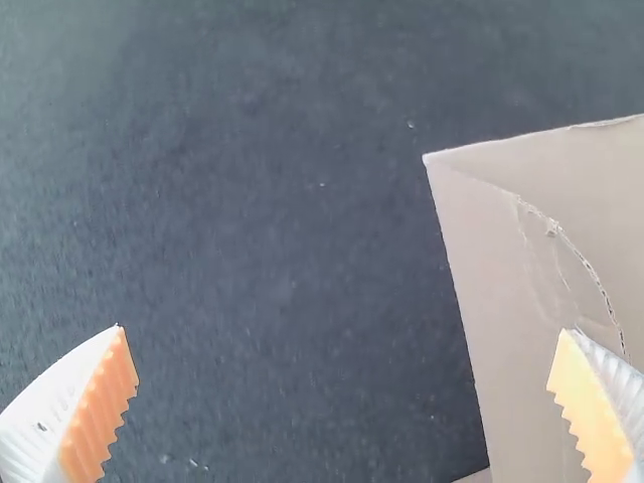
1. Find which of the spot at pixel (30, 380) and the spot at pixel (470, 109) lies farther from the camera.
the spot at pixel (470, 109)
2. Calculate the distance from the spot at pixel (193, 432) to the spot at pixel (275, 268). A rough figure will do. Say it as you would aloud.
eleven centimetres
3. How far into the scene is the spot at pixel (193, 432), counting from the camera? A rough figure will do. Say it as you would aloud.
twenty-seven centimetres
